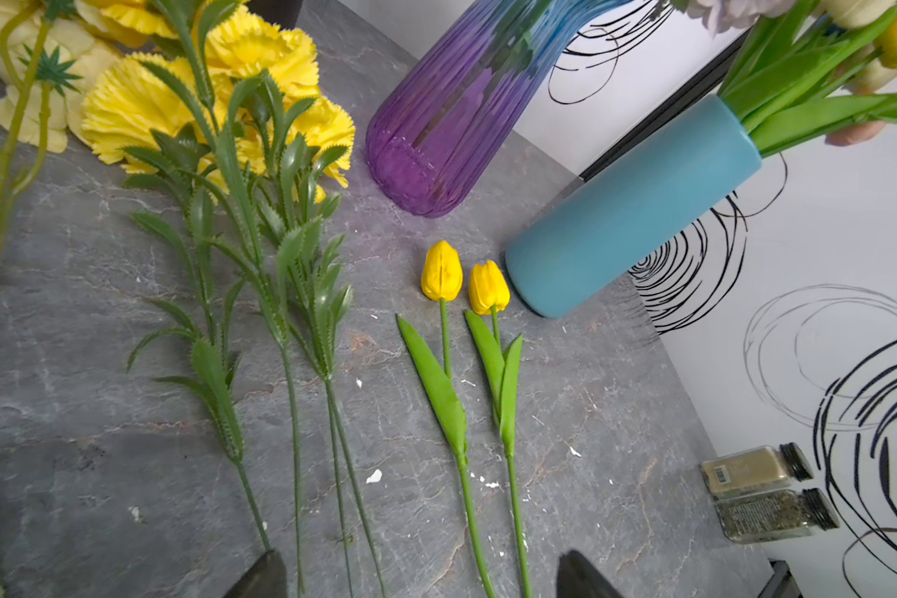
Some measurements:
Q: Is the closest approach of the TCP's axis to the purple vase @ (441, 125) within 2 inches? Yes or no?
A: no
Q: For alignment with the blue vase @ (647, 195), how should the TCP move sideways and vertically in the tool frame? Answer in inches.
A: You'd go 7.5 inches to the right and 1.6 inches up.
Q: Estimate the distance between the camera and the green stem @ (464, 471). Answer in inches.
A: Approximately 10.2 inches.
Q: Align with the green stem @ (464, 471): left or right?
A: I'd say right.
